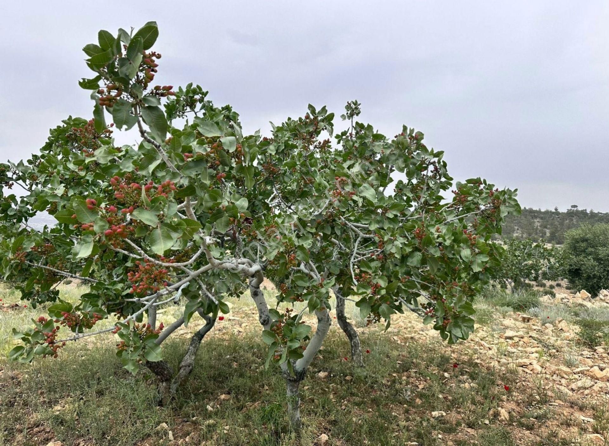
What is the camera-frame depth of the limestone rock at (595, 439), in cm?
396.7
